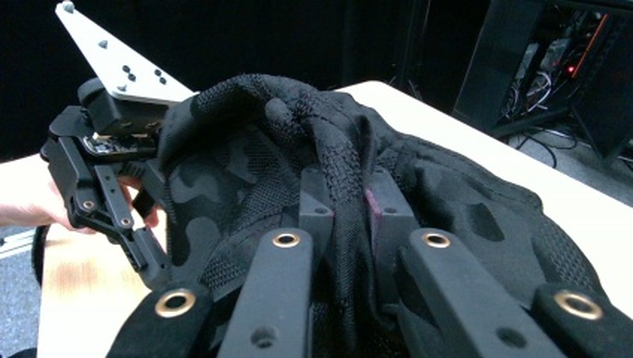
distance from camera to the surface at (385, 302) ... 8.1 cm
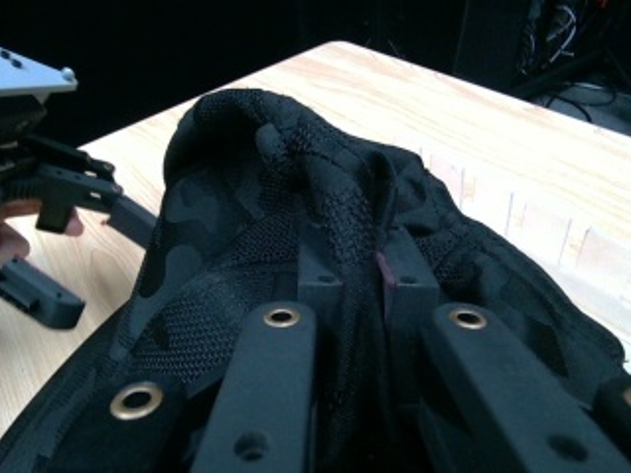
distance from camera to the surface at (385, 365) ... 8.0 cm
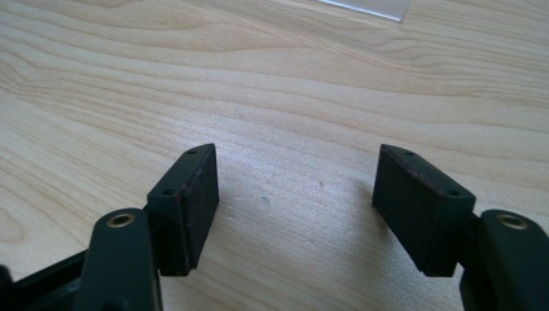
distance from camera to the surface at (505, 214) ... 5.9 cm
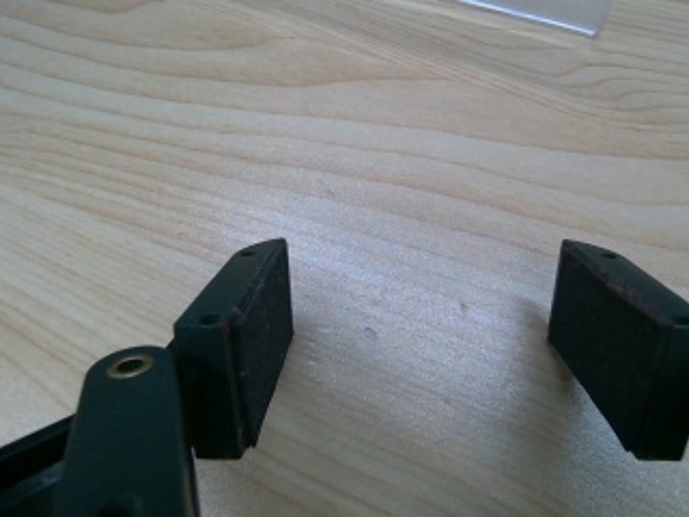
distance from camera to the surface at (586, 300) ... 7.6 cm
